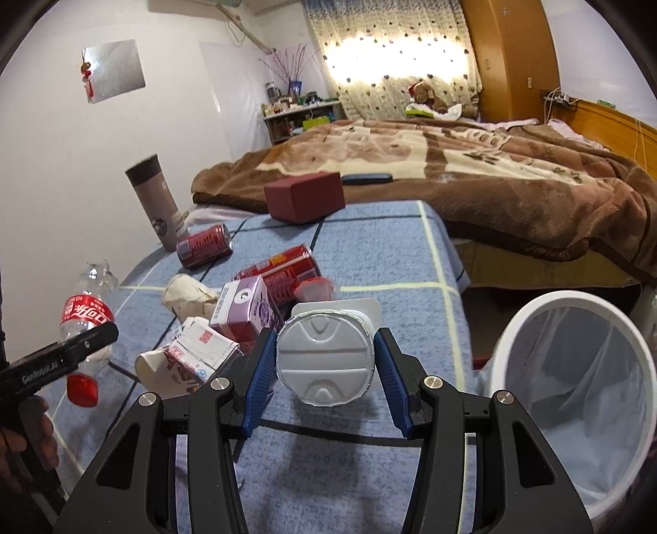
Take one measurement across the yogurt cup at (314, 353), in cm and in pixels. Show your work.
True span ~ 4.3 cm
Endpoints: (276, 353), (374, 353)
Apparent span = 374 - 276 = 98 px
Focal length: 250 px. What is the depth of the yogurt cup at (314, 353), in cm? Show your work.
Depth = focal length * true span / apparent span = 250 * 4.3 / 98 = 11.0 cm
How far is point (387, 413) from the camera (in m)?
0.155
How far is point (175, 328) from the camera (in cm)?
26.9
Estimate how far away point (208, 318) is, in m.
0.228
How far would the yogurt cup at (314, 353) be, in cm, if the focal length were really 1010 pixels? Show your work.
Depth = focal length * true span / apparent span = 1010 * 4.3 / 98 = 44.3 cm
